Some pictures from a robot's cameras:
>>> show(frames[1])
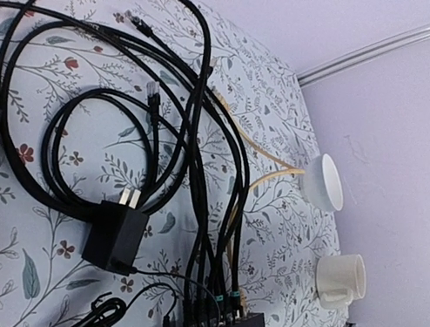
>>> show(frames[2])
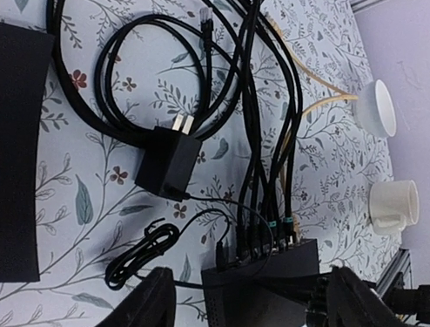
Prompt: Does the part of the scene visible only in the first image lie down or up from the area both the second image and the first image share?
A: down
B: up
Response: B

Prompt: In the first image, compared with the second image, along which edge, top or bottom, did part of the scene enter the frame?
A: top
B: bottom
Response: A

